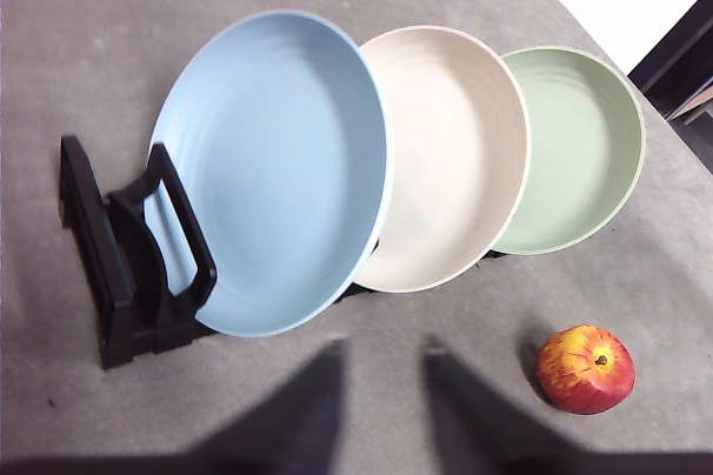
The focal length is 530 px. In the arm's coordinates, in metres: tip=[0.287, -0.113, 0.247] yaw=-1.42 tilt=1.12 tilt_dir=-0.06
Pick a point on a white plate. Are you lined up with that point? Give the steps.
White plate: pixel (452, 155)
Spot straight below the gripper: below the image
Error right in the image ~ 0.103 m
Error up in the image ~ 0.247 m
Image right, in the arm's axes = (cos(yaw), sin(yaw)) = (cos(-1.42), sin(-1.42)) = (0.150, -0.989)
Image up, in the arm's axes = (-sin(yaw), cos(yaw)) = (0.989, 0.150)
Move = error right * image right + error up * image up = 0.103 * (0.150, -0.989) + 0.247 * (0.989, 0.150) = (0.260, -0.065) m
Goal = tip + move = (0.287, -0.113) + (0.260, -0.065) = (0.547, -0.178) m
Length of the move = sqrt(0.260**2 + (-0.065)**2) = 0.268 m
Lined up (within 0.02 m)? 0.268 >= 0.02, so no
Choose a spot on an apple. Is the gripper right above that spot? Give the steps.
Apple: pixel (587, 369)
Spot straight below the gripper: below the image
Error right in the image ~ 0.259 m
Error up in the image ~ 0.140 m
Image right, in the arm's axes = (cos(yaw), sin(yaw)) = (cos(-1.42), sin(-1.42)) = (0.150, -0.989)
Image up, in the arm's axes = (-sin(yaw), cos(yaw)) = (0.989, 0.150)
Move = error right * image right + error up * image up = 0.259 * (0.150, -0.989) + 0.140 * (0.989, 0.150) = (0.177, -0.235) m
Goal = tip + move = (0.287, -0.113) + (0.177, -0.235) = (0.464, -0.348) m
Length of the move = sqrt(0.177**2 + (-0.235)**2) = 0.294 m
Lined up (within 0.02 m)? 0.294 >= 0.02, so no
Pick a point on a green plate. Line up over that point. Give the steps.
Green plate: pixel (577, 146)
Spot straight below the gripper: below the image
Error right in the image ~ 0.246 m
Error up in the image ~ 0.333 m
Image right, in the arm's axes = (cos(yaw), sin(yaw)) = (cos(-1.42), sin(-1.42)) = (0.150, -0.989)
Image up, in the arm's axes = (-sin(yaw), cos(yaw)) = (0.989, 0.150)
Move = error right * image right + error up * image up = 0.246 * (0.150, -0.989) + 0.333 * (0.989, 0.150) = (0.366, -0.193) m
Goal = tip + move = (0.287, -0.113) + (0.366, -0.193) = (0.653, -0.306) m
Length of the move = sqrt(0.366**2 + (-0.193)**2) = 0.414 m
Lined up already (within 0.02 m)? 0.414 >= 0.02, so no
